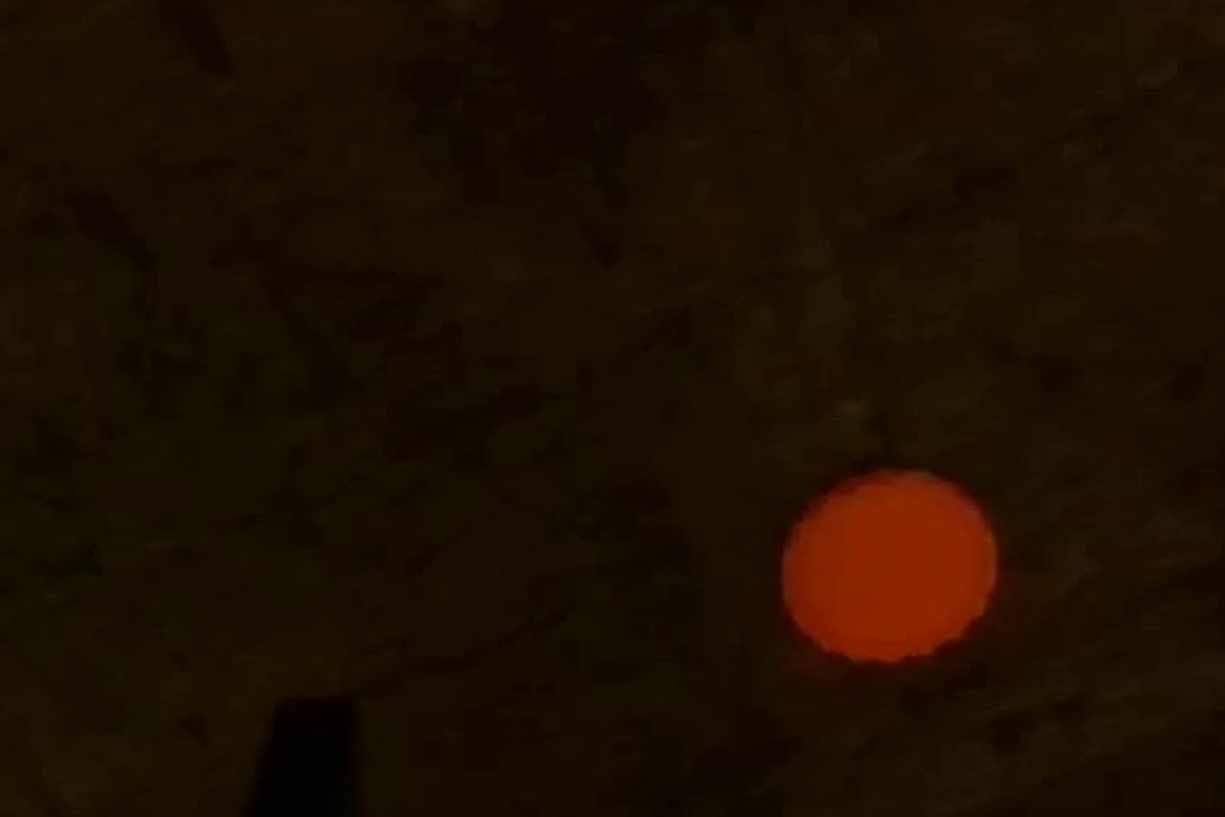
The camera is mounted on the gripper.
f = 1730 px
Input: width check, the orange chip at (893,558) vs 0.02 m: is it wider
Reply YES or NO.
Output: YES
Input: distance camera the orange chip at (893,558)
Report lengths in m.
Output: 0.257 m
